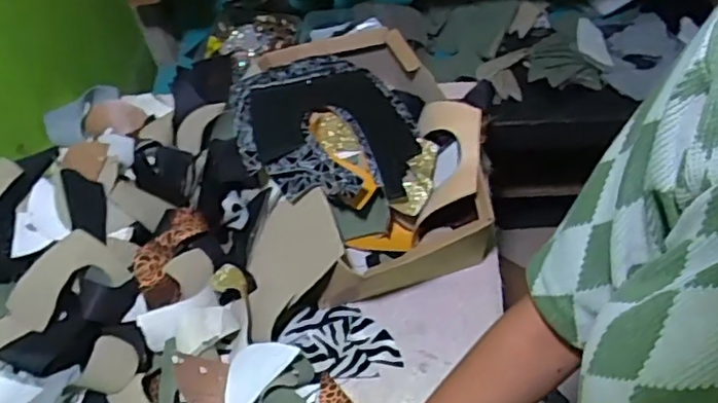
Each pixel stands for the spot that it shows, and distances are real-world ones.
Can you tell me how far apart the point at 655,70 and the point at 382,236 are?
2.124 ft

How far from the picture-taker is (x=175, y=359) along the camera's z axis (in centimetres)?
66.0

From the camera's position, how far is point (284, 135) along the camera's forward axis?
739mm

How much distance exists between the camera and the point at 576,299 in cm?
41.5

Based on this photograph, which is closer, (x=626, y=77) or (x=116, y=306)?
(x=116, y=306)

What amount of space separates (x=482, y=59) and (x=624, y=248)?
0.857m

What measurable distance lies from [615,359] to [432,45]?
3.102ft

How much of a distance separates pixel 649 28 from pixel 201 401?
1028 millimetres

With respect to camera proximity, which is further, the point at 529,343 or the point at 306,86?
the point at 306,86

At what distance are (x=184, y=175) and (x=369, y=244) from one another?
24.4 cm

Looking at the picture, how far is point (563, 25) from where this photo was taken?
3.870ft

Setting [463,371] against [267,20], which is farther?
[267,20]

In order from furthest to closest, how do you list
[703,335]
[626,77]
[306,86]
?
[626,77], [306,86], [703,335]

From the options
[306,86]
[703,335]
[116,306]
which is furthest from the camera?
[306,86]

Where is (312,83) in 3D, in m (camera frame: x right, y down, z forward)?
(-0.058, -0.145, 0.778)

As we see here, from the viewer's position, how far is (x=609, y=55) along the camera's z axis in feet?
3.735

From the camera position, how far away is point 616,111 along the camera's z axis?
1072 mm

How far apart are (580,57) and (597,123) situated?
0.474 ft

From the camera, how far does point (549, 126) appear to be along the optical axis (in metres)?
1.072

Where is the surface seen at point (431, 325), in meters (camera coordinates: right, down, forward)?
(0.085, 0.145, 0.740)

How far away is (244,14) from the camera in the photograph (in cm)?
118.3

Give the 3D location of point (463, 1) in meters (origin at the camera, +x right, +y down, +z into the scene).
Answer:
(0.197, -0.377, 1.193)

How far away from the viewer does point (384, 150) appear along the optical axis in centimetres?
75.1
